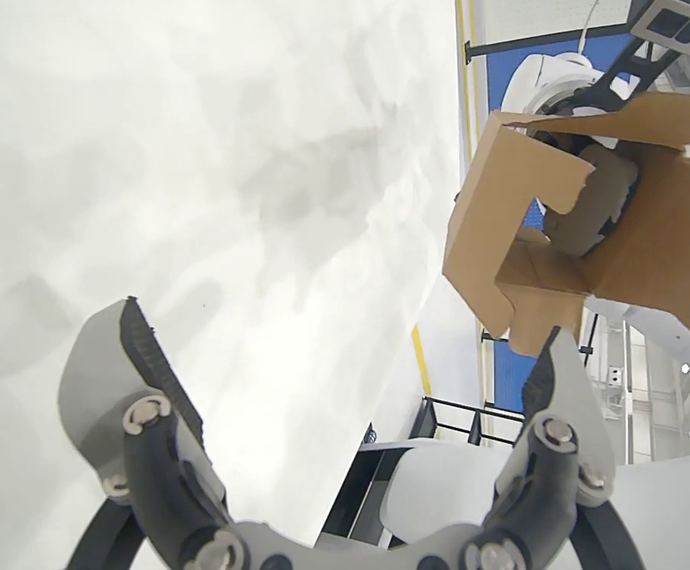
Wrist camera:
Question: What is the depth value of the point at (x=560, y=569)? Roughly is fine. Say it as you would aloud.
Answer: Thirty-eight centimetres.

Question: Point to a brown carton.
Answer: (x=496, y=207)

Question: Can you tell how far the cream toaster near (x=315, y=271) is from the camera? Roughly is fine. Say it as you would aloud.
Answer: Not in the image.

Question: please estimate depth for the point at (x=556, y=497)
Roughly is fine. Say it as you would aloud.
Answer: Seven centimetres.

Question: How much deeper does the white table near (x=117, y=129) sit in the image than the point at (x=570, y=422)? Roughly is fine. Say it as you would aloud.
Answer: Seven centimetres.

